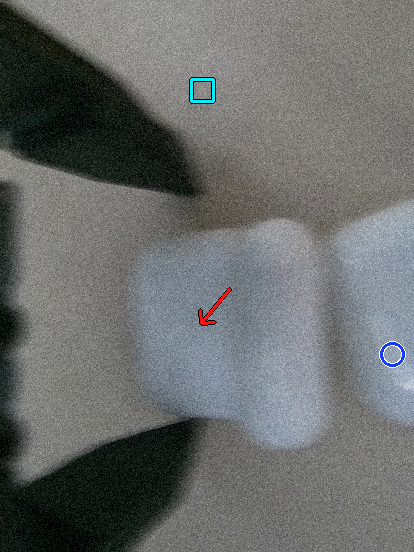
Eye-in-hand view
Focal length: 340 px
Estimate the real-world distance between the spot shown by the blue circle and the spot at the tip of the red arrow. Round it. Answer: 4 cm.
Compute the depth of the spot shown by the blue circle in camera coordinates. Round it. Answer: 6 cm.
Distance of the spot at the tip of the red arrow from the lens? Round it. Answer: 8 cm.
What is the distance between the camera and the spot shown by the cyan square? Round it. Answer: 9 cm.
